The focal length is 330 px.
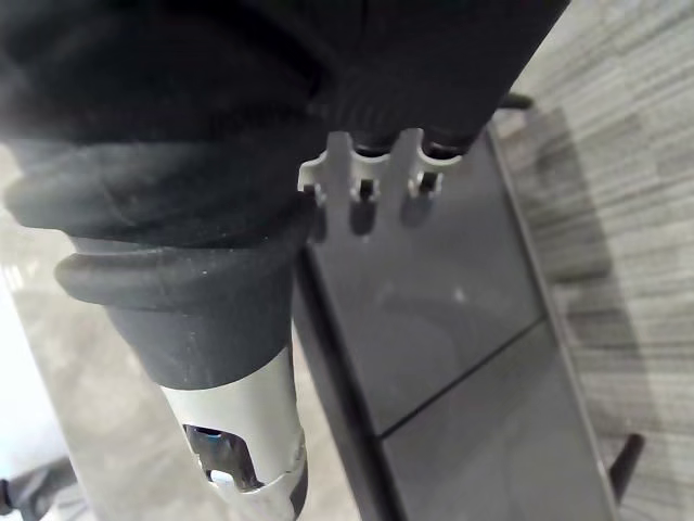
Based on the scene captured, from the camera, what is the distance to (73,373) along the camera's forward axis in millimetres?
186

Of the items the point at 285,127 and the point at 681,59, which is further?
the point at 681,59

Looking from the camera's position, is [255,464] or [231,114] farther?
[255,464]

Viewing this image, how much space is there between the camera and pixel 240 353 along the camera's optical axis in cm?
6.3

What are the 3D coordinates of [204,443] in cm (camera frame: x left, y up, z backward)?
(2.9, -3.6, -7.1)

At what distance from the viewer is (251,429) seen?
71 millimetres

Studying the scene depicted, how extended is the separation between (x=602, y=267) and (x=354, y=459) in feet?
1.833

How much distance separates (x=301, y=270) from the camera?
0.912 feet

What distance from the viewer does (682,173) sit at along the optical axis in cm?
45.5

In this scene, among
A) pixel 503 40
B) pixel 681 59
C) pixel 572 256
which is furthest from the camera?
pixel 572 256

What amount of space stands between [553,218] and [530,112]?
19.4 centimetres

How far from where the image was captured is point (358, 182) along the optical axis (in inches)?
6.95

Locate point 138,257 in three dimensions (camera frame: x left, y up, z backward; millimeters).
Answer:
(31, 3, -51)

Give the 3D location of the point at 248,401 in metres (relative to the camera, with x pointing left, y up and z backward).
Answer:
(0.018, -0.026, -0.068)

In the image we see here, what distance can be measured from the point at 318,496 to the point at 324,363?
0.099m

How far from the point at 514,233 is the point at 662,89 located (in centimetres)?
28.3

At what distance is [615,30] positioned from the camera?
0.463 metres

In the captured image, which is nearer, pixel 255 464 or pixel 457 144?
pixel 255 464

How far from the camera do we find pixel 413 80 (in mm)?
69

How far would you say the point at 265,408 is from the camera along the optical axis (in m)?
0.071

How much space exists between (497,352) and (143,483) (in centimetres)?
37.5

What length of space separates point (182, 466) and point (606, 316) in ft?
2.268

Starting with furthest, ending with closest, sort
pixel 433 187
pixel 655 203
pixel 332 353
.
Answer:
pixel 655 203, pixel 332 353, pixel 433 187
